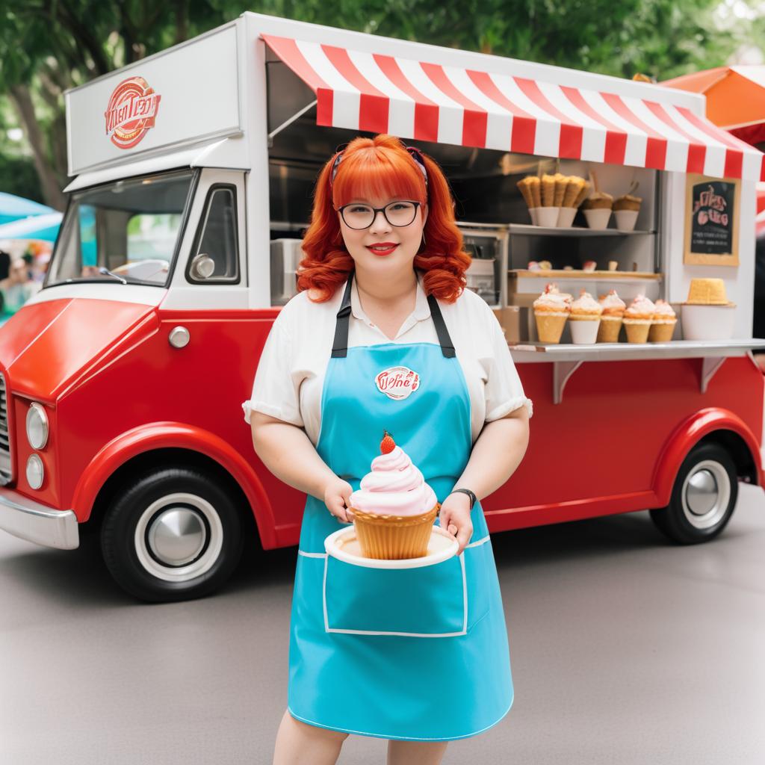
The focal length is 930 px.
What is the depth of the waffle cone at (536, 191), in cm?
611.3
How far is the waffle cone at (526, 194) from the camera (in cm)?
616.0
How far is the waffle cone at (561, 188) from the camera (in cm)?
607.8
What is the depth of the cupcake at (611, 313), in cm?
590.6
